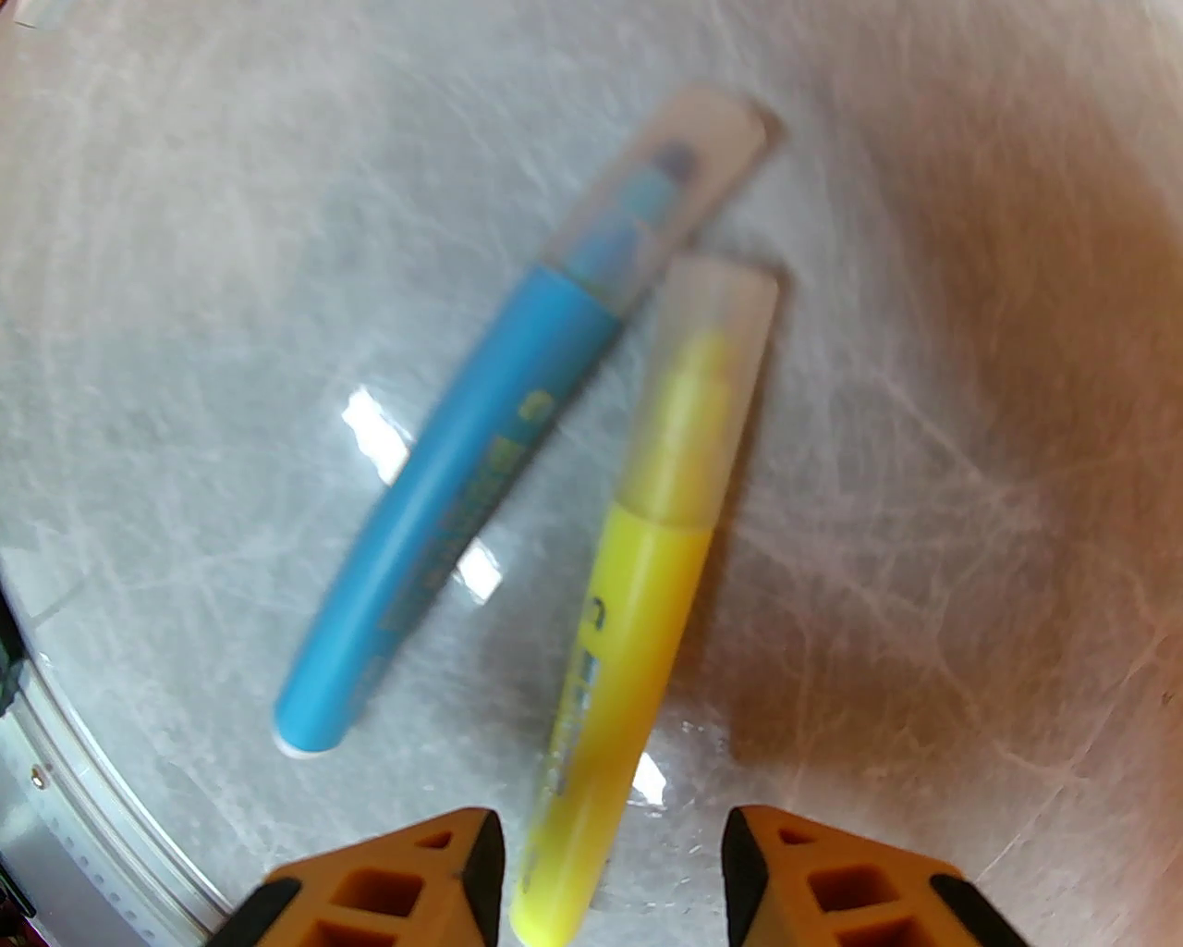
[INFO] spatial distance the yellow marker @ (716, 307) to the blue marker @ (565, 313) (centimeters): 2.2
[INFO] the blue marker @ (565, 313) grasp width (centimeters): 1.5
[INFO] viewer distance to the yellow marker @ (716, 307) (centimeters): 8.4
